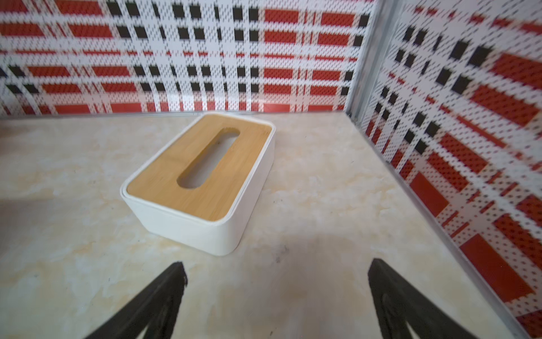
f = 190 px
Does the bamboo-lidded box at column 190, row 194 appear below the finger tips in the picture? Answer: no
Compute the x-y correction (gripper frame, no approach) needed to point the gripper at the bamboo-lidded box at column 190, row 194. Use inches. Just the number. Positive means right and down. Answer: -3.3, 0.8
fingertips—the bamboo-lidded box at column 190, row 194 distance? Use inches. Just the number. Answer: 5.1
